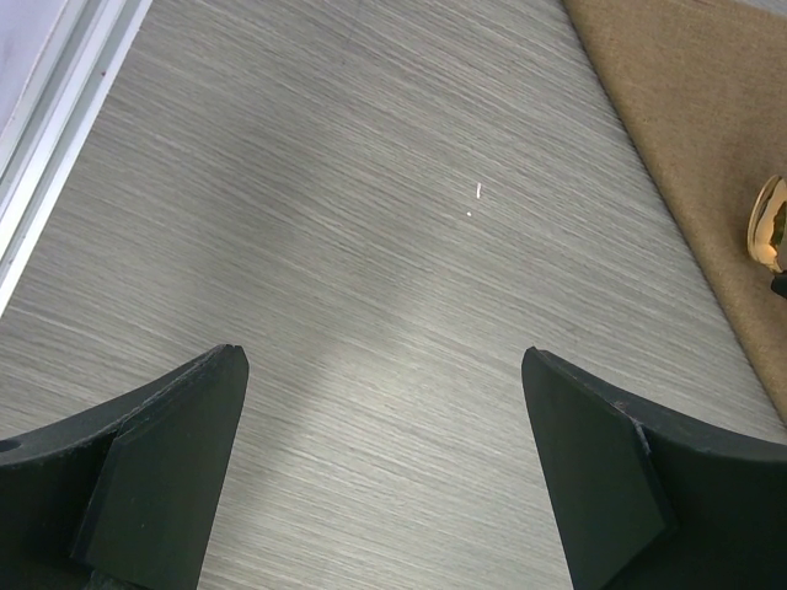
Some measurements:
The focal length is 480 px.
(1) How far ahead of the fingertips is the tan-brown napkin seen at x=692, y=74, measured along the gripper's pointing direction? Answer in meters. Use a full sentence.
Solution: The forward distance from the fingertips along the tool axis to the tan-brown napkin seen at x=692, y=74 is 0.267 m.
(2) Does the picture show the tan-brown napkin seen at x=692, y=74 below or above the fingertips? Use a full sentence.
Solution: In the picture, the tan-brown napkin seen at x=692, y=74 is above the fingertips.
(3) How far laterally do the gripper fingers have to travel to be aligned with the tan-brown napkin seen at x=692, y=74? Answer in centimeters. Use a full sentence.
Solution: With respect to the gripper tips, the lateral displacement of the tan-brown napkin seen at x=692, y=74 is 22.5 cm to the right.
